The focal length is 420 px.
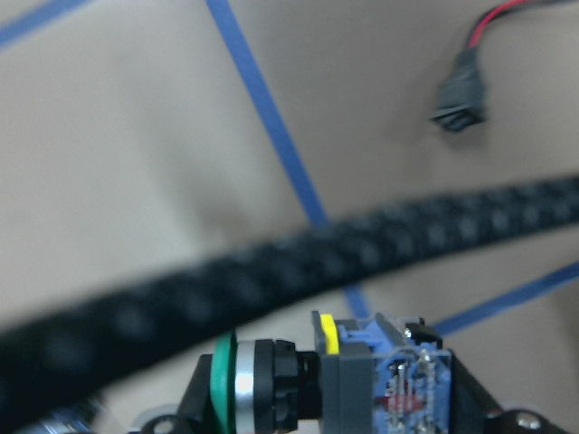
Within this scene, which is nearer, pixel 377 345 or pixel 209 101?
pixel 377 345

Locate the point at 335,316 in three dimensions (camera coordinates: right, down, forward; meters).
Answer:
(0.024, 0.054, 0.234)

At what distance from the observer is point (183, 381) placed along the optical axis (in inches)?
9.41

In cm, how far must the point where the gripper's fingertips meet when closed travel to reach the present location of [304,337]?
7.6

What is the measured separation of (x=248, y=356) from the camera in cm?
13.9

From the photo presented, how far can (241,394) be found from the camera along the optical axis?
0.13 metres

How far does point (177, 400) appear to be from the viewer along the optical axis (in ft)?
0.79

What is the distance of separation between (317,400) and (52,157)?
0.18 metres

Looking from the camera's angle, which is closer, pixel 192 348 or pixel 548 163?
pixel 192 348

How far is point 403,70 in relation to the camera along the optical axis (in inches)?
8.45

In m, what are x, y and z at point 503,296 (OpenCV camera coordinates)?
(0.116, 0.043, 0.231)

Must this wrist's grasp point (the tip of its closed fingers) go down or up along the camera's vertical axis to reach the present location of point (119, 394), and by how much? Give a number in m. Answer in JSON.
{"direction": "down", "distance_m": 0.044}

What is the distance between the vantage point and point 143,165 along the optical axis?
222mm

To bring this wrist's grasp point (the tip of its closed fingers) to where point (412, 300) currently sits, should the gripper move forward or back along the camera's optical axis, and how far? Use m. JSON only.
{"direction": "forward", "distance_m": 0.072}

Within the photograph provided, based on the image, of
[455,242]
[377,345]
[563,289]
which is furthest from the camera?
[563,289]

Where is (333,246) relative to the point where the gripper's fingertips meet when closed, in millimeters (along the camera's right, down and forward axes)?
(6, -45, 24)

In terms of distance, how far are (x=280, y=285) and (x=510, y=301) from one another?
144 mm

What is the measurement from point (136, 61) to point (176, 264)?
108mm

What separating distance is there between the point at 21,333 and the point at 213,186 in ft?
0.39

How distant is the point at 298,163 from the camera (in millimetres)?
222

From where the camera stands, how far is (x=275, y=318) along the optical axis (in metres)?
0.23

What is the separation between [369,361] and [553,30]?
193mm

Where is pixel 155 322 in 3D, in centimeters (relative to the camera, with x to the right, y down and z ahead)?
(-4.5, 3.4, 13.8)

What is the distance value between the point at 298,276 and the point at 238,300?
2.8cm

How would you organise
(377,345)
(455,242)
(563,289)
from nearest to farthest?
(377,345) → (455,242) → (563,289)

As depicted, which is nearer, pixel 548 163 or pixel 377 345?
pixel 377 345

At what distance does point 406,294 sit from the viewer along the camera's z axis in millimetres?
231
